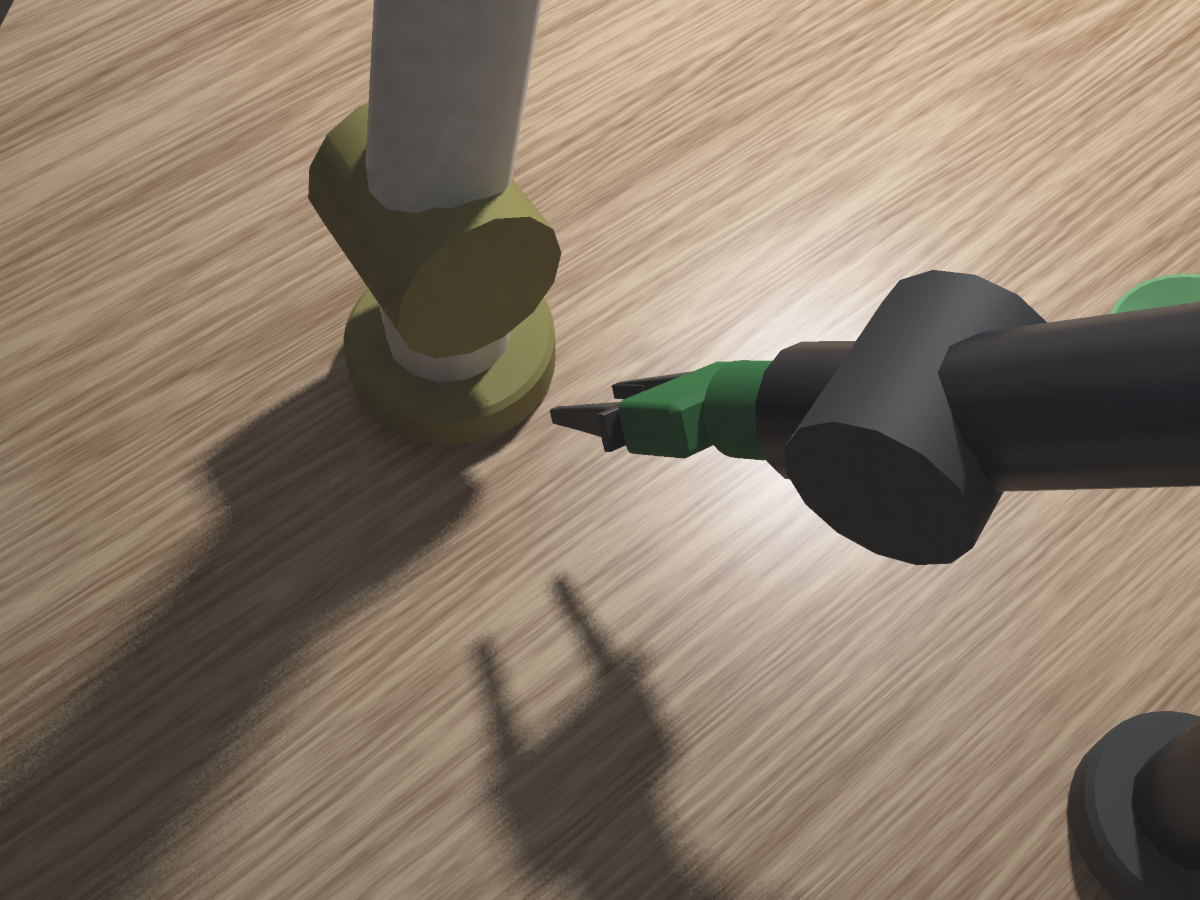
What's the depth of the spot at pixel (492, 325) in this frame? Roughly 76 centimetres.
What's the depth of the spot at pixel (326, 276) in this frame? Roughly 92 centimetres.
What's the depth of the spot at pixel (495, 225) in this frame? Roughly 69 centimetres.
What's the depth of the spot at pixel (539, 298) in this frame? Roughly 77 centimetres.
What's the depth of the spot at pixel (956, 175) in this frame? Roughly 98 centimetres.
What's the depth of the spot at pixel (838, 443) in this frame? Roughly 51 centimetres.
